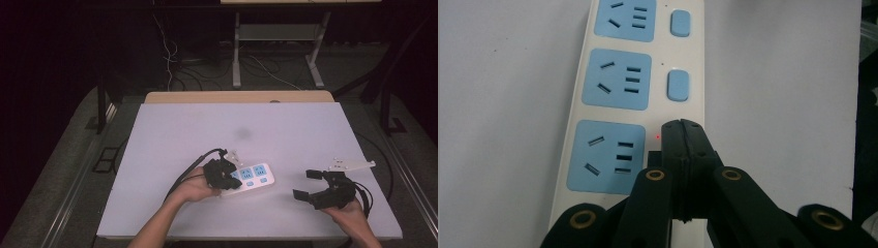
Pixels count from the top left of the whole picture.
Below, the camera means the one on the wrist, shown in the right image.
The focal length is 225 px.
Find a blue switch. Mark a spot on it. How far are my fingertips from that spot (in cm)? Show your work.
Where the fingertips would meet: pixel (678, 139), depth ≈ 11.4 cm
Blue switch: pixel (678, 85), depth ≈ 12.3 cm
Forward = object depth - fingertip depth = 12.3 - 11.4 = 0.9 cm
Right of the fingertips ≈ 0.1 cm
Down from the fingertips ≈ -2.9 cm
Distance = √(forward² + right² + down²) = √(0.9² + 0.1² + (-2.9)²) = 3.0 cm
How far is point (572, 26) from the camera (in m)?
0.161
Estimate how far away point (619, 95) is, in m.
0.119
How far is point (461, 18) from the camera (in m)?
0.153
